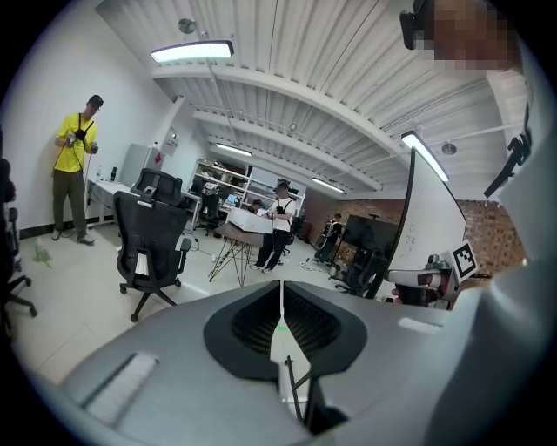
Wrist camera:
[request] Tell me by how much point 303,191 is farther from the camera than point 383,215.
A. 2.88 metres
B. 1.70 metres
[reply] B.
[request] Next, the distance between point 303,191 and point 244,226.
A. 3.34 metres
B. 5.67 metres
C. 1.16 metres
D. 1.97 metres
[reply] A.
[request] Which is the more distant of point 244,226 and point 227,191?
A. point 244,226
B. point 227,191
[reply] B.
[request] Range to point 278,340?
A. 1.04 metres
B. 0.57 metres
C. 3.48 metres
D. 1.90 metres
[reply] A.
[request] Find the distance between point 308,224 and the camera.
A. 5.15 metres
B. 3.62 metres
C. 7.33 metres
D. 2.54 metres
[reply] A.
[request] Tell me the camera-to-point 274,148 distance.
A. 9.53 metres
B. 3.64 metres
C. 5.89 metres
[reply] B.
